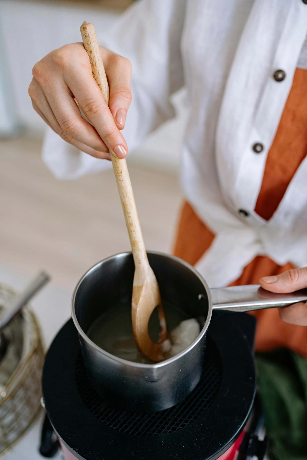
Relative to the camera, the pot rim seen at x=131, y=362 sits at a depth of 51.3 centimeters.
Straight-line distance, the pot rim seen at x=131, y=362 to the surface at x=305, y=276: 22.2 centimeters.
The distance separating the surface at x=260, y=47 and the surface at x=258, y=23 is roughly 3.2 centimeters.
